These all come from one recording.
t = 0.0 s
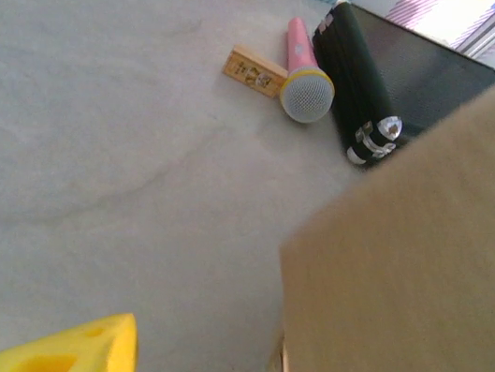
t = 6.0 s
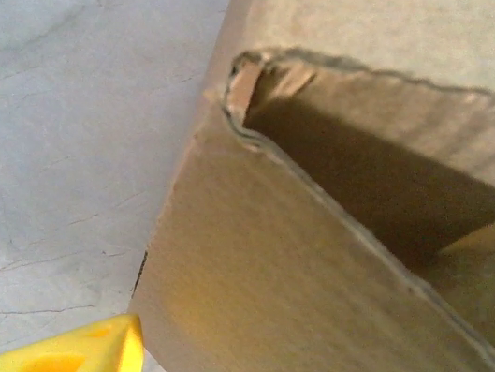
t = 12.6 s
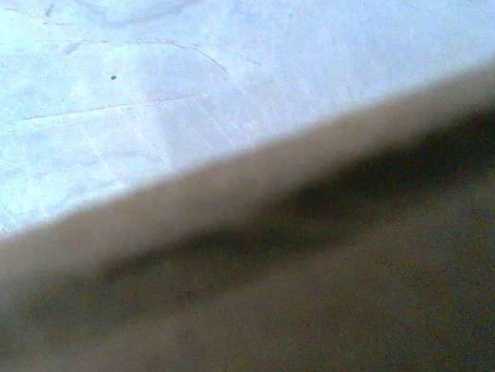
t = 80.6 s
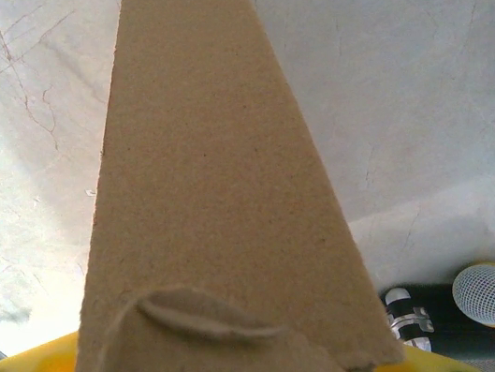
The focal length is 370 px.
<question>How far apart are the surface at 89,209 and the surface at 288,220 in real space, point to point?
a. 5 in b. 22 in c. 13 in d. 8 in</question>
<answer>d.</answer>
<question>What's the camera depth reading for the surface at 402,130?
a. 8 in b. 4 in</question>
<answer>a.</answer>
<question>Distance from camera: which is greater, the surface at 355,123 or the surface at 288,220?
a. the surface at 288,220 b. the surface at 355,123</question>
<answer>b.</answer>
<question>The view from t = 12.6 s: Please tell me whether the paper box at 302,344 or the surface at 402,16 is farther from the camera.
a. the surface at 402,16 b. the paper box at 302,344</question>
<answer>a.</answer>
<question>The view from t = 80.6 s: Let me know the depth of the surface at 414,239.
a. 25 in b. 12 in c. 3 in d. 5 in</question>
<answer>b.</answer>
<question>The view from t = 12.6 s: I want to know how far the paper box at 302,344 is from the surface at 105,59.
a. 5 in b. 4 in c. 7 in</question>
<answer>c.</answer>
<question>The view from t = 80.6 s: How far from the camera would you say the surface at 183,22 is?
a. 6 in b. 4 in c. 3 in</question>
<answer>b.</answer>
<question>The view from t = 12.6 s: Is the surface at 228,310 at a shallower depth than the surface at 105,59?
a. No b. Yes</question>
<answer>b.</answer>
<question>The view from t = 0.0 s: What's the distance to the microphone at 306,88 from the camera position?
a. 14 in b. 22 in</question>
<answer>a.</answer>
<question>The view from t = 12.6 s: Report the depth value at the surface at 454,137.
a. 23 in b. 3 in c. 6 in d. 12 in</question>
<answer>c.</answer>
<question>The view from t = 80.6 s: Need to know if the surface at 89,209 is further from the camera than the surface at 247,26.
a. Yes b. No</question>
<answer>a.</answer>
